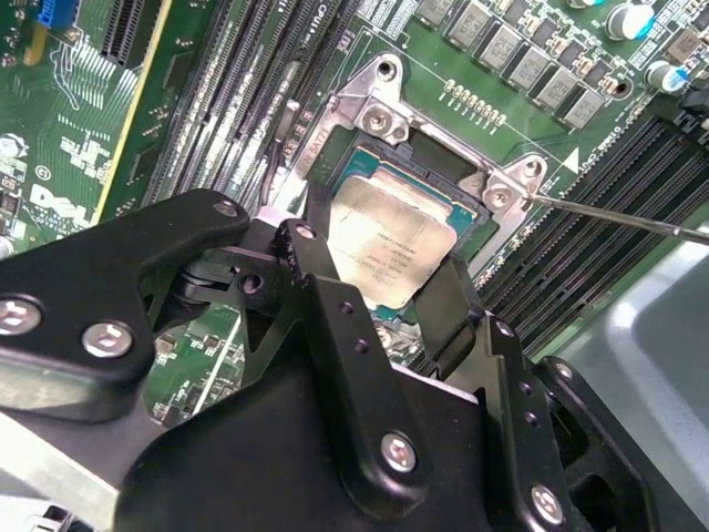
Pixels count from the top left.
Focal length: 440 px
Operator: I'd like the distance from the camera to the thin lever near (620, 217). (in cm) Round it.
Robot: 11cm
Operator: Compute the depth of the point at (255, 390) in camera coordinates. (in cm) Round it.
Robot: 7cm
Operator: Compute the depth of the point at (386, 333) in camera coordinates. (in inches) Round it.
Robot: 7in
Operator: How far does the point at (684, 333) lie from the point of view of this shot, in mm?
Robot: 143mm
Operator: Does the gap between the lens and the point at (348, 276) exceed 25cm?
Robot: nope
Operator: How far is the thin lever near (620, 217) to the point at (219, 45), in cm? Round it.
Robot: 12cm
